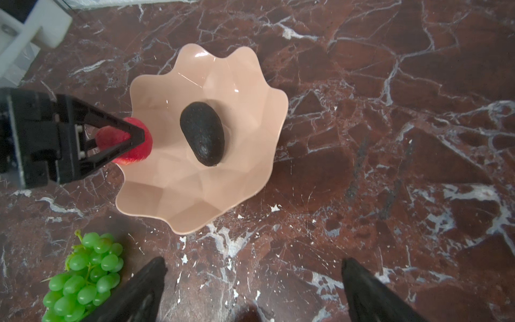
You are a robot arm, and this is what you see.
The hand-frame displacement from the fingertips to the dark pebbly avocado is 2.5 in to the left, 0.8 in up and 7.1 in forward.
